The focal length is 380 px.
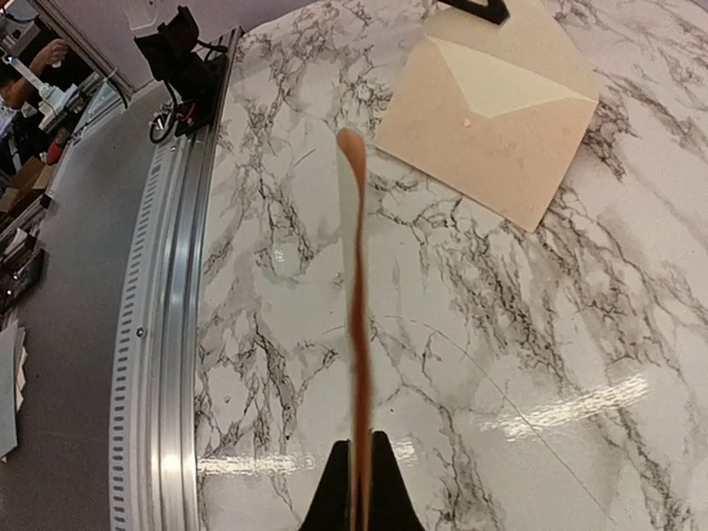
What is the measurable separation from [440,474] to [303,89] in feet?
1.414

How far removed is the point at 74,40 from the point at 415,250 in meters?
0.806

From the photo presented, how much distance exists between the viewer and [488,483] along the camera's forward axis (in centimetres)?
19.2

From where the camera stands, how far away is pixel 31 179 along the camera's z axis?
2087 mm

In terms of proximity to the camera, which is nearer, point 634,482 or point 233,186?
point 634,482

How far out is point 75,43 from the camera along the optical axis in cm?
56.6

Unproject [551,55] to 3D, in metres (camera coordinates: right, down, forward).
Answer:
(0.151, -0.151, 0.222)

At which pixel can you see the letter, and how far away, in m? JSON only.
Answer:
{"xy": [355, 299], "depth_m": 0.283}

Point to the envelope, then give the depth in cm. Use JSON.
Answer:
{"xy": [492, 122], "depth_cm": 26.3}

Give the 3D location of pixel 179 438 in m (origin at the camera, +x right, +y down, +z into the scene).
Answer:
(-0.142, 0.151, 0.284)

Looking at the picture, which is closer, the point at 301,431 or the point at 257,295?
the point at 301,431

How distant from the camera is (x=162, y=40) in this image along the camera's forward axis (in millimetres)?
408

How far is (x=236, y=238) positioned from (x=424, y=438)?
9.77 inches

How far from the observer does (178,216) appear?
1.368 feet

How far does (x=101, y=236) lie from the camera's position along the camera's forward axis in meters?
0.483

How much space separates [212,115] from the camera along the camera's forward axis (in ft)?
1.614

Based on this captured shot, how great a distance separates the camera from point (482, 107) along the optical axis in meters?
0.265

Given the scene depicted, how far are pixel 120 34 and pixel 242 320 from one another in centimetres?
69.7

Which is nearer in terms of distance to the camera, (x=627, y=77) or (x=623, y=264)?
(x=623, y=264)
